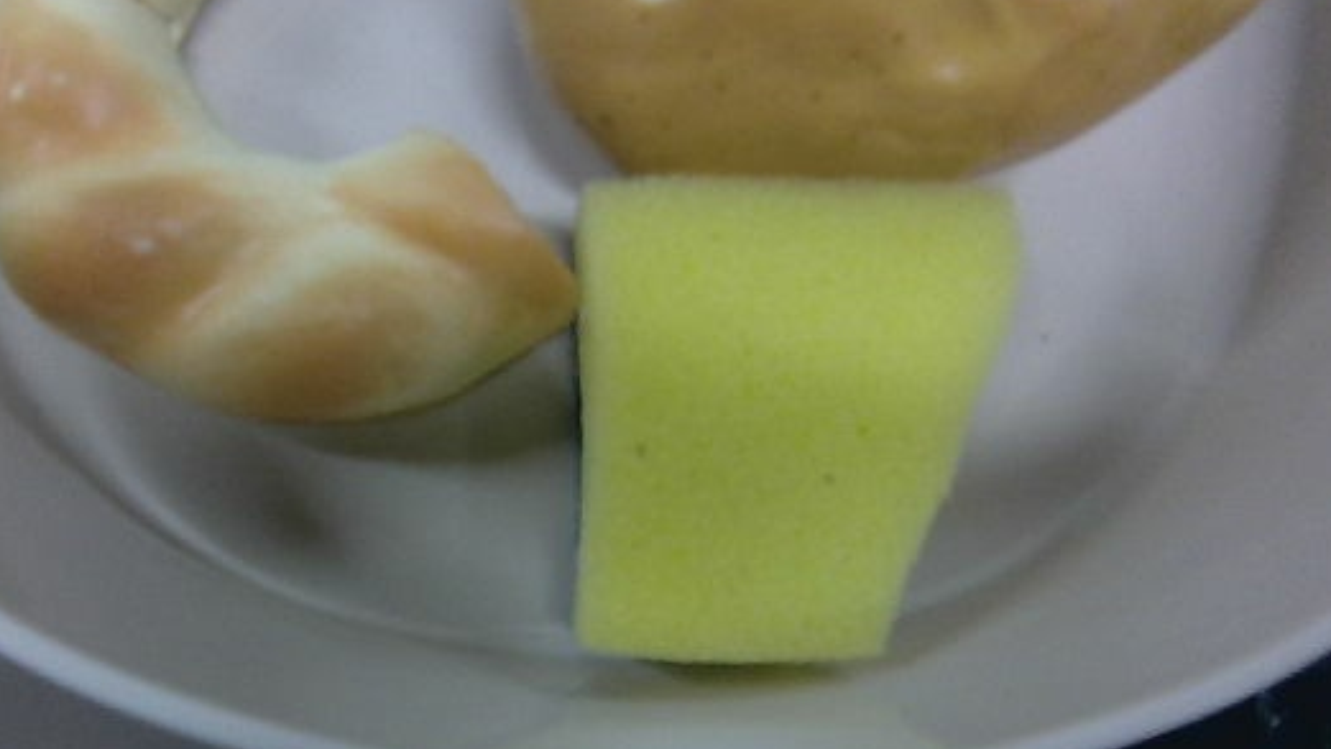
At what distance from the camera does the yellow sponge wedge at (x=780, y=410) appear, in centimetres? 14.2 centimetres or so.
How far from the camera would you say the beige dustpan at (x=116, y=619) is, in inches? 5.5 inches.
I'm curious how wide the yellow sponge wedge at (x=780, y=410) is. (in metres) It measures about 0.046 metres.
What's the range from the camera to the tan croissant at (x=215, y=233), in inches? Looks like 5.7 inches.
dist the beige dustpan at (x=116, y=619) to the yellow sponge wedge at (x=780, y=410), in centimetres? approx 8.1 centimetres
